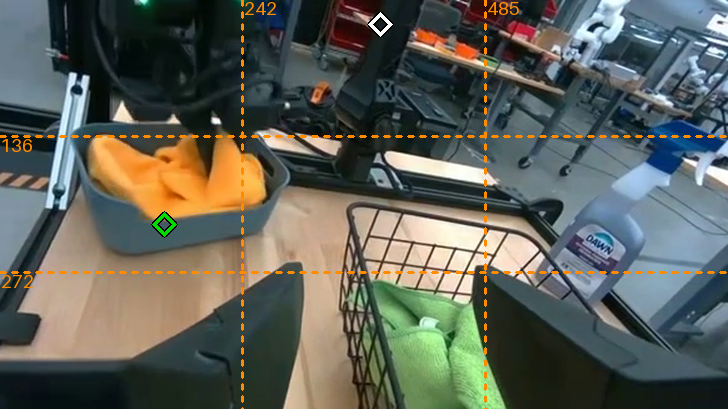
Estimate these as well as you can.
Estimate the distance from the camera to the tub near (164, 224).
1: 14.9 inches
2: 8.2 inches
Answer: 1
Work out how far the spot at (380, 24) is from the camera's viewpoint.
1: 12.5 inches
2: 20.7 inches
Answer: 2
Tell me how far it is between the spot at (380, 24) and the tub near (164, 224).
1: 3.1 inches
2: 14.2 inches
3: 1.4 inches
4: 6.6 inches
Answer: 2
